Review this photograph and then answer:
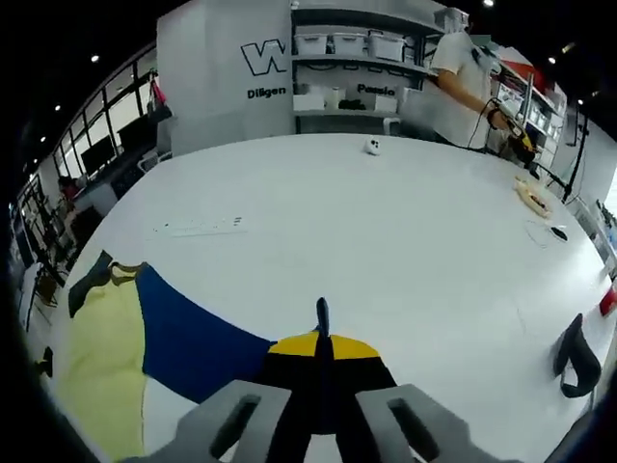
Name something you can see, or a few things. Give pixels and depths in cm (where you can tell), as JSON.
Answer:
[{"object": "blue garment", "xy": [193, 342], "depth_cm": 20.6}, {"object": "white shirt", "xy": [463, 77]}, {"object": "shelves", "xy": [362, 61]}, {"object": "yellow garment", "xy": [101, 367]}, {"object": "faint strip", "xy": [198, 227], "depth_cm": 37.2}]

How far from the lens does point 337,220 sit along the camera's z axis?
37.2 cm

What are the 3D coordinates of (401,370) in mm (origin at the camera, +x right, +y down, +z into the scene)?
(92, 148, 185)

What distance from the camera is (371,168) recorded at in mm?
534

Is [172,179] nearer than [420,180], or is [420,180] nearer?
[420,180]

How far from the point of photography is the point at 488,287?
24.9 centimetres

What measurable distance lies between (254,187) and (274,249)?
0.22 metres

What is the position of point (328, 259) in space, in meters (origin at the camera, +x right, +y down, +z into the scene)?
(0.011, 0.028, 0.307)

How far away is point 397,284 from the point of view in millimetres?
271

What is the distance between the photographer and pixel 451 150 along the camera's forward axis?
0.73 m

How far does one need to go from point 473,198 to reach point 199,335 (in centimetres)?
67.9

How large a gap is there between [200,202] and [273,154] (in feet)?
1.01

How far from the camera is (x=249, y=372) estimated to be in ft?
0.61

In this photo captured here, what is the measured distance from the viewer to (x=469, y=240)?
0.33 metres

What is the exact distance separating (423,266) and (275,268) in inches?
9.06

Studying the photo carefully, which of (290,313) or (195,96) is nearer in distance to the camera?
(290,313)

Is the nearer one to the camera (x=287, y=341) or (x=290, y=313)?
(x=287, y=341)

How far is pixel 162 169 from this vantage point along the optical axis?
691mm
